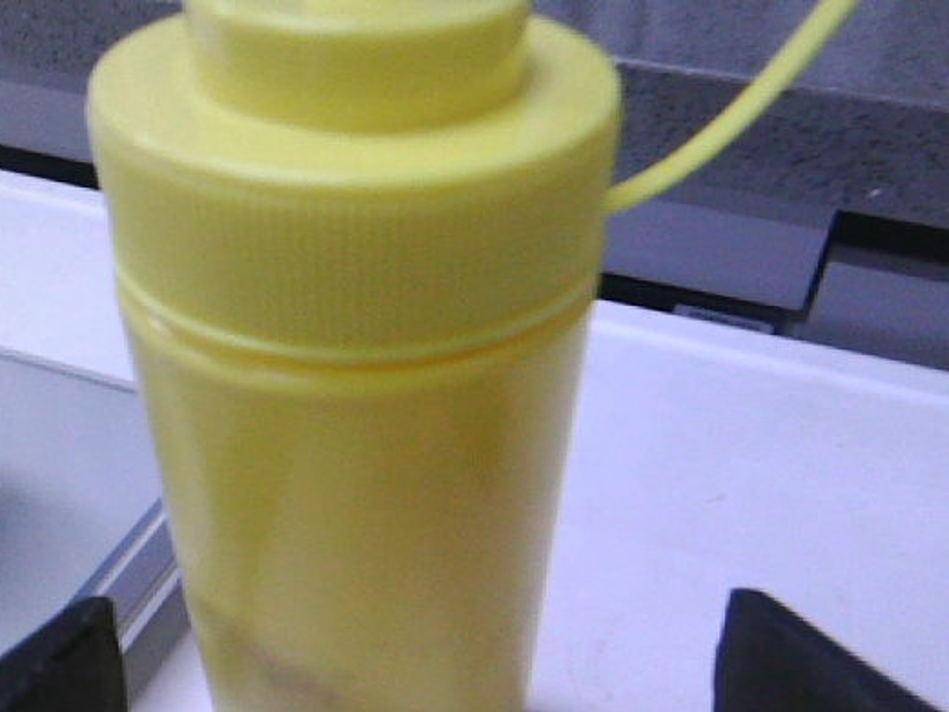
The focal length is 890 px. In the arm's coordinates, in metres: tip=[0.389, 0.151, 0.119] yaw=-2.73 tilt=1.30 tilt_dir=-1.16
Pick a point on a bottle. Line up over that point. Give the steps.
Bottle: at (354, 186)
Spot straight below the gripper: below the picture
Gap right in the picture: about -0.009 m
Gap up in the picture: about 0.012 m
Picture right, in the arm's axes = (cos(yaw), sin(yaw)) = (cos(-2.73), sin(-2.73)) = (-0.916, -0.400)
Picture up, in the arm's axes = (-sin(yaw), cos(yaw)) = (0.400, -0.916)
Move = gap right * picture right + gap up * picture up = -0.009 * (-0.916, -0.400) + 0.012 * (0.400, -0.916) = (0.013, -0.007) m
Target = tip + move = (0.389, 0.151) + (0.013, -0.007) = (0.402, 0.144) m
Distance to move = sqrt(0.013^2 + (-0.007)^2) = 0.015 m
Lined up to begin with (within 0.02 m)? 0.015 < 0.02, so yes
